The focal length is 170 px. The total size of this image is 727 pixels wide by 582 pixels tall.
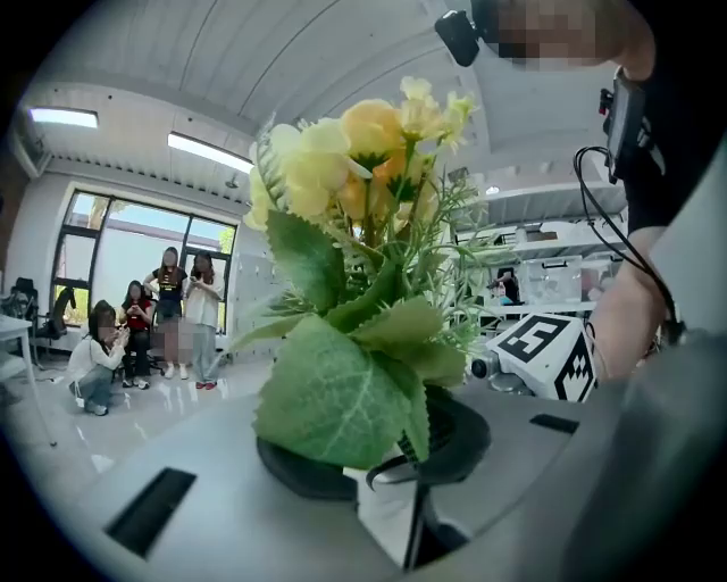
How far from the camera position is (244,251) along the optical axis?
117.27 inches

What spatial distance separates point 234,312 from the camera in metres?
2.366

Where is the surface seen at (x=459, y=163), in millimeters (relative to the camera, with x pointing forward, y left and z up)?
(1681, -1138, 1528)

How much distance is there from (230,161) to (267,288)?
208.5 cm

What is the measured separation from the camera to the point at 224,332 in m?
2.640

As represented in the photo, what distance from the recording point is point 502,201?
1.080 metres

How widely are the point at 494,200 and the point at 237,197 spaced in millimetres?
3812

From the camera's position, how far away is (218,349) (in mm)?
2250

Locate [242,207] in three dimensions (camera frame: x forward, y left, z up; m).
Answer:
(2.762, 2.435, 1.576)

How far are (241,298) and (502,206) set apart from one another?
3.583m

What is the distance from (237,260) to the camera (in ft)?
8.010

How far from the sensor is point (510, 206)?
3.690 feet

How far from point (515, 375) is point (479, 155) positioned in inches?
95.83

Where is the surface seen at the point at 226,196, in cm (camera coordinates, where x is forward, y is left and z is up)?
(243.4, 259.1, 169.8)

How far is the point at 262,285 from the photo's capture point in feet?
9.132

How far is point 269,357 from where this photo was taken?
2699 millimetres
